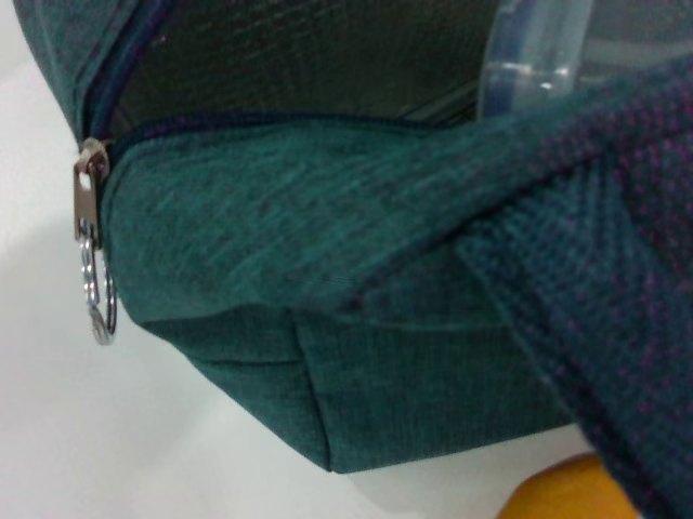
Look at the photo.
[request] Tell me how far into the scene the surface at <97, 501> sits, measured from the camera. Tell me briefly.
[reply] 27.2 centimeters from the camera.
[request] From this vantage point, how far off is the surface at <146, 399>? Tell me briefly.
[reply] 28.5 centimeters.
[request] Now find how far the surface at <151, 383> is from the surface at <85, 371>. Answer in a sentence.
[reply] My estimate is 3.4 centimeters.
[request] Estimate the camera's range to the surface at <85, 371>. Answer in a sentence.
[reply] That's 29.7 centimeters.
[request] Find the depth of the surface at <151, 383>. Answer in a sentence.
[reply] The depth is 28.7 centimeters.
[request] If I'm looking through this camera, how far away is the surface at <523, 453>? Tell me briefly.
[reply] About 24.6 centimeters from the camera.
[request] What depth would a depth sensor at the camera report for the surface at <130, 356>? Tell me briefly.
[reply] About 29.5 centimeters from the camera.
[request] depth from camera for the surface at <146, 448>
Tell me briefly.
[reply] About 27.6 centimeters.
